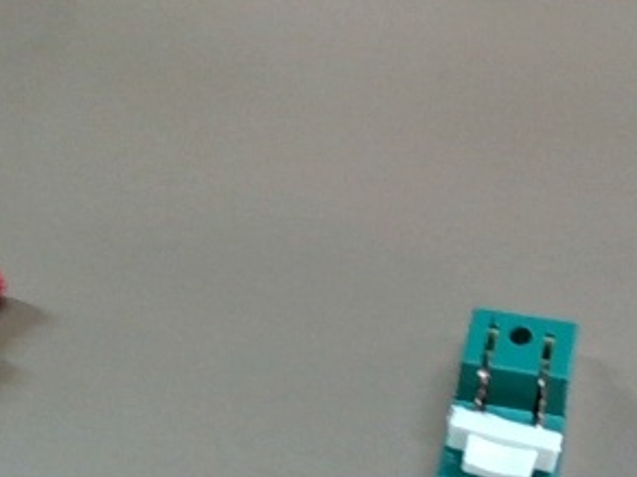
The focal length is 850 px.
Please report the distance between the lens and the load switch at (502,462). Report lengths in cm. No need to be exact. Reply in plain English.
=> Estimated at 27 cm.
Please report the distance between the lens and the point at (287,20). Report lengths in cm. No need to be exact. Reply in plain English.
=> Estimated at 56 cm.
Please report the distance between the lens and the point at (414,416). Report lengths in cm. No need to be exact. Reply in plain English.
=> Estimated at 34 cm.
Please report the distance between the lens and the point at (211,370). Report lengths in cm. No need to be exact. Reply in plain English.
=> Estimated at 38 cm.
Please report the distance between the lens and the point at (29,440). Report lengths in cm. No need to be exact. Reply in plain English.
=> Estimated at 37 cm.
